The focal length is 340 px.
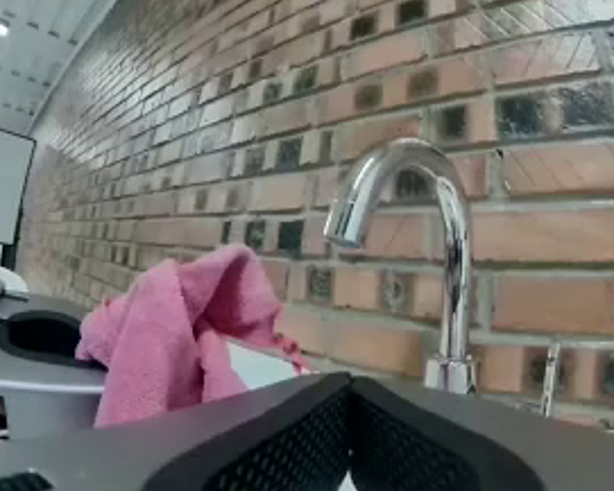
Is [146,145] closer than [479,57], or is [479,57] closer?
[479,57]

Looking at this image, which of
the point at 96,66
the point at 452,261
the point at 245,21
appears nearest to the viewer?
the point at 452,261

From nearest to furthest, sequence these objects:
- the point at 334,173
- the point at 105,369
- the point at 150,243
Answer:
the point at 105,369 < the point at 334,173 < the point at 150,243

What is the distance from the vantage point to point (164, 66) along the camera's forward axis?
2.914ft

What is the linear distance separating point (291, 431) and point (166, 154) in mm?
802

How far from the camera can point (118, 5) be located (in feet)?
5.447

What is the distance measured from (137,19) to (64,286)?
3.825ft

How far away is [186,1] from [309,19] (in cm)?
66.3

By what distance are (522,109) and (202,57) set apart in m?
0.719

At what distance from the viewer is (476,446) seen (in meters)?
0.060

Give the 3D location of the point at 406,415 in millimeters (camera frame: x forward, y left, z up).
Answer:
(78, -23, -43)

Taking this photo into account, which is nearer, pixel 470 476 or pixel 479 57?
pixel 470 476

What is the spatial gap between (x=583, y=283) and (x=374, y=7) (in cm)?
44.6

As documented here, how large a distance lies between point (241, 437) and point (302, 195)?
0.411 m

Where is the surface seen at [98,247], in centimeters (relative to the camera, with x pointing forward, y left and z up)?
(101.9, 65.8, -1.7)

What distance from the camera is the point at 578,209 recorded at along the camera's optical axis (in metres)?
0.245

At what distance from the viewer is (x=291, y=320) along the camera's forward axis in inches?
17.93

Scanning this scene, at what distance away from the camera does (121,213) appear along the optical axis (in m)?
0.914

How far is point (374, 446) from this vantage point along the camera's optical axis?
0.088 metres

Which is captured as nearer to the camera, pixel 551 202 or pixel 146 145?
pixel 551 202

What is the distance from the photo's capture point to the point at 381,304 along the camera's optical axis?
0.370m

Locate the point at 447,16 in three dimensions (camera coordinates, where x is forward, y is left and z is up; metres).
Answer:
(0.341, -0.168, 0.282)

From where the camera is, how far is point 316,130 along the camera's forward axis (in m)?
0.460
